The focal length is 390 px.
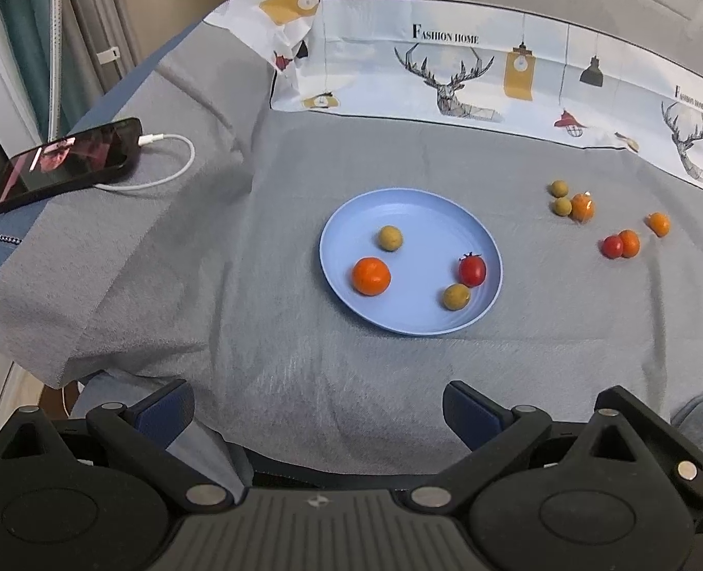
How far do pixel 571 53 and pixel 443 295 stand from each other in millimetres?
606

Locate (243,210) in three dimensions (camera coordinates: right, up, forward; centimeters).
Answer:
(-13.2, 9.2, 45.0)

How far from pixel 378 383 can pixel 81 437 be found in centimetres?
28.3

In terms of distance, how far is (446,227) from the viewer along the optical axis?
439mm

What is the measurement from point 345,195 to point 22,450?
0.451m

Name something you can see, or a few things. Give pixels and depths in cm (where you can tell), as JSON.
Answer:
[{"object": "blue plate", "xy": [358, 215], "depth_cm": 43.6}, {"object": "tomato", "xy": [472, 270], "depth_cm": 38.6}, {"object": "lone small orange", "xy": [659, 224]}]

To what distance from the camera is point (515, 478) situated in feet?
0.205

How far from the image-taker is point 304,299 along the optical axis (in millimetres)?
382

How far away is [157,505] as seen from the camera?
5.1cm

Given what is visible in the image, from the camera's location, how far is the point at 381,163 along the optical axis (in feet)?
1.705

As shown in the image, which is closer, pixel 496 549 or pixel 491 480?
pixel 496 549

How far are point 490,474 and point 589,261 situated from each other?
0.470m

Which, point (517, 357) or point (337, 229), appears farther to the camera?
point (337, 229)

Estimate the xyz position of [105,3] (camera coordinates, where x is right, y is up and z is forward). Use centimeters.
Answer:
(-57.2, 69.0, 58.7)

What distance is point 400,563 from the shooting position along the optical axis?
4.4cm

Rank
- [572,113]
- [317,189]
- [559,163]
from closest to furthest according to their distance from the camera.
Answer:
1. [317,189]
2. [559,163]
3. [572,113]

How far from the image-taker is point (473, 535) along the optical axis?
1.96 inches

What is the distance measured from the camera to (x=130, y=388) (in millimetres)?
260
